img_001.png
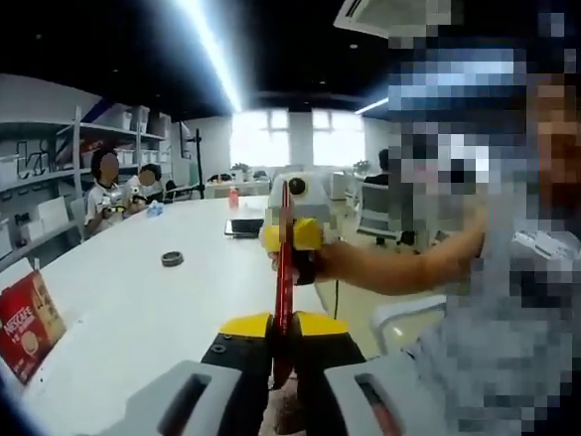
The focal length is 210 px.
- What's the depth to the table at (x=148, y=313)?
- Approximately 36.8 centimetres
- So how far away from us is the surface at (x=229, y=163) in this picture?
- Approximately 461.9 centimetres
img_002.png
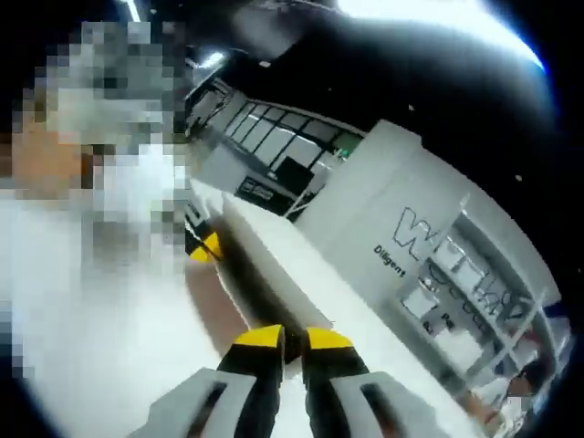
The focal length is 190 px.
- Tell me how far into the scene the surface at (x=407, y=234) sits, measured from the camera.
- Approximately 209.1 centimetres
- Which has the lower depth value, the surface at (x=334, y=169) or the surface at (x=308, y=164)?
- The surface at (x=334, y=169)
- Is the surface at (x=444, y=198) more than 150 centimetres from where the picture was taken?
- Yep
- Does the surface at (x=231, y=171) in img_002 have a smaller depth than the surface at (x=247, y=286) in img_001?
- Nope
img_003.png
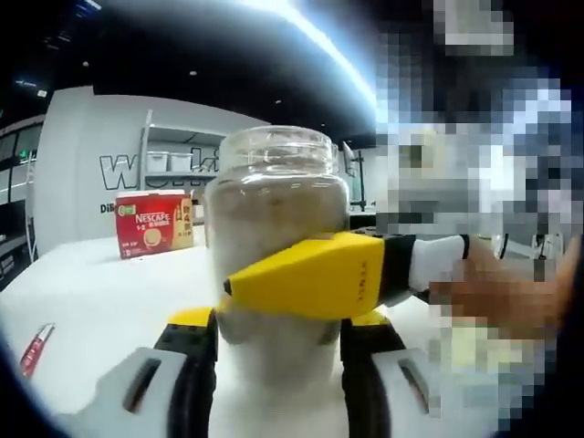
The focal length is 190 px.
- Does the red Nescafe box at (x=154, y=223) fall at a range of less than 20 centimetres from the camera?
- Nope
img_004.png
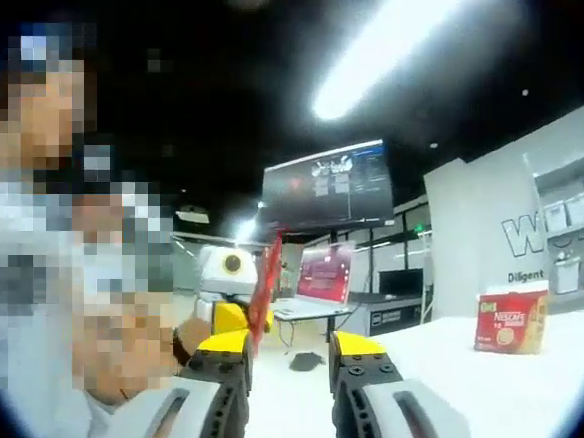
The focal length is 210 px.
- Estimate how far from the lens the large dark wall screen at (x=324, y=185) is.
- Approximately 85.5 centimetres
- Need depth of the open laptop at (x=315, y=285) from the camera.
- Approximately 83.6 centimetres
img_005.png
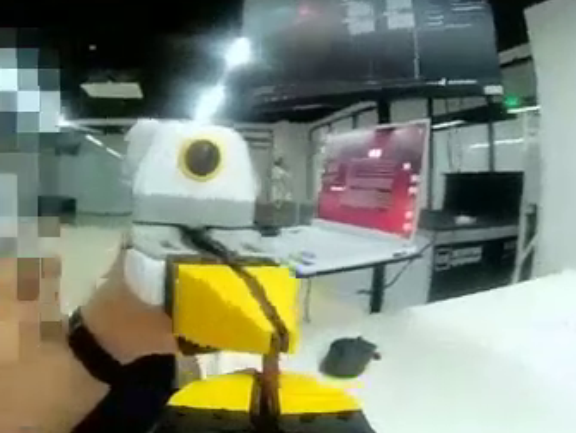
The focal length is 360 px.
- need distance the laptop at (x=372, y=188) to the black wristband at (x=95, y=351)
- Approximately 63.7 centimetres
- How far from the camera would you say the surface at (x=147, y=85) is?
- Approximately 407.6 centimetres
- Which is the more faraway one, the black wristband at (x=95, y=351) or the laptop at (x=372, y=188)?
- The laptop
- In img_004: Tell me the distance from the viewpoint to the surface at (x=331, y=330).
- Approximately 80.6 centimetres
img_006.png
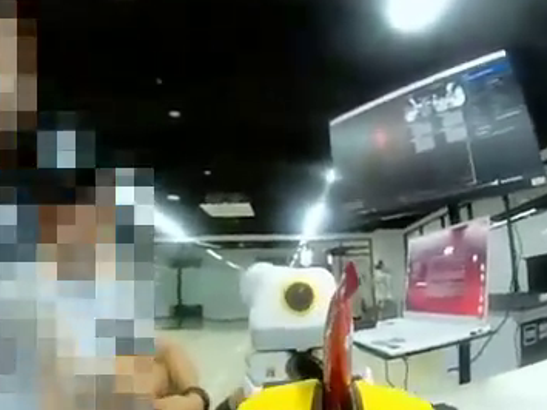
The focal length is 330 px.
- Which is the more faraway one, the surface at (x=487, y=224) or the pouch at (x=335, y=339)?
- The surface at (x=487, y=224)
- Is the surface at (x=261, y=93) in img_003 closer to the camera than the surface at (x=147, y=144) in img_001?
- Yep
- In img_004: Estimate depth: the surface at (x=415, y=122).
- Approximately 187.0 centimetres
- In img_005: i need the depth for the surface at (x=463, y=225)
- Approximately 219.7 centimetres
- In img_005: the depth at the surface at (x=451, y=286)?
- Approximately 221.4 centimetres
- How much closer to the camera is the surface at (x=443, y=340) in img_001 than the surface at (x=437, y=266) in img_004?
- 193.3 centimetres
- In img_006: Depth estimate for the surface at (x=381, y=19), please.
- Approximately 181.5 centimetres
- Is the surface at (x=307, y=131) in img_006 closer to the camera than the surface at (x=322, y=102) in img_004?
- Nope
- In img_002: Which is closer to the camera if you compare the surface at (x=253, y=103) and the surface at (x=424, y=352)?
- The surface at (x=424, y=352)
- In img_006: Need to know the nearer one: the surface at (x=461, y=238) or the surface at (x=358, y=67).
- The surface at (x=461, y=238)
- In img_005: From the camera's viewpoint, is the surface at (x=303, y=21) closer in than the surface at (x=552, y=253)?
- Yep
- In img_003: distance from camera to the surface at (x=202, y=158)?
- Approximately 267.8 centimetres
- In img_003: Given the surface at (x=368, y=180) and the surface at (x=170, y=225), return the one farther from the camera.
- The surface at (x=368, y=180)
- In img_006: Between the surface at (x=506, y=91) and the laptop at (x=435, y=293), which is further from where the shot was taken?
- The laptop at (x=435, y=293)
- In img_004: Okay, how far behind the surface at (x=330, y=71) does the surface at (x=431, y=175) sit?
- Approximately 104.2 centimetres
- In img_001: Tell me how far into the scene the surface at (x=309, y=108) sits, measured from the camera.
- Approximately 453.3 centimetres
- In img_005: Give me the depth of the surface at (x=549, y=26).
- Approximately 198.4 centimetres
